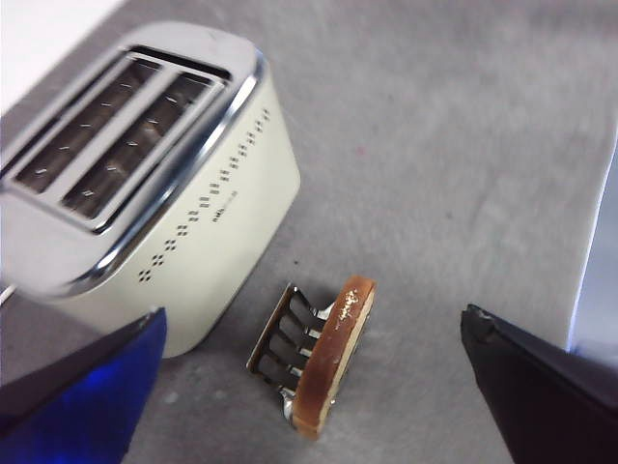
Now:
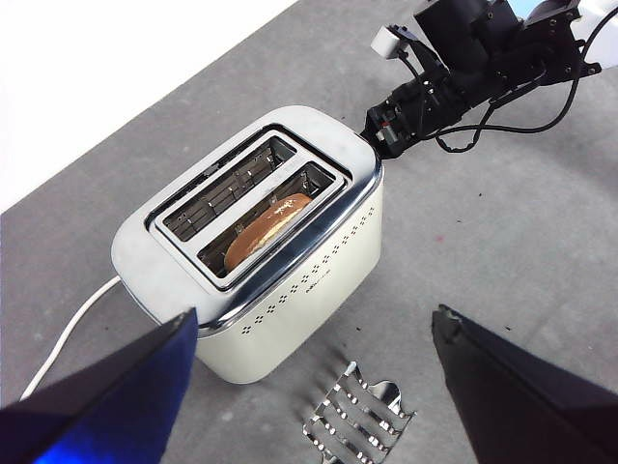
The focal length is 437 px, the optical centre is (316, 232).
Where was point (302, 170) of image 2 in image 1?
[173, 85]
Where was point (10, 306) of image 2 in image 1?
out of view
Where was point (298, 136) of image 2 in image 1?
[160, 51]
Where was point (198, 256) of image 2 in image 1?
[62, 203]
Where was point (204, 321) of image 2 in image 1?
[82, 272]
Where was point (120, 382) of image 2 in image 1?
on the gripper
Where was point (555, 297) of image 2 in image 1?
[489, 173]
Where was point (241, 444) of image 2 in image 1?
[193, 421]
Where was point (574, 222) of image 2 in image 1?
[489, 98]
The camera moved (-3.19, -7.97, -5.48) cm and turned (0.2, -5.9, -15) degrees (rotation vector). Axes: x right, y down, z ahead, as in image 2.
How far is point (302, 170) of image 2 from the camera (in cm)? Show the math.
Match in image 1: (173, 85)
Lens distortion: small
Corrected for the turn = (173, 85) rotated by (-0.2, 5.9, 15) degrees = (262, 65)
Parallax in y = 65 - 170 = -105 px
Pixels from centre = 65 - 232 = -167 px
Depth = (focal length * move down - pixels from centre * move ahead) / parallax = (437 * (-7.97) - (-167) * (-5.48)) / (-105) = (-3482.89 - 915.16) / (-105) = -4398.05 / (-105) = 41.9 cm
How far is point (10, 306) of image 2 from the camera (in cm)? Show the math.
Match in image 1: out of view, so can't triangulate
Depth: about 58.7 cm
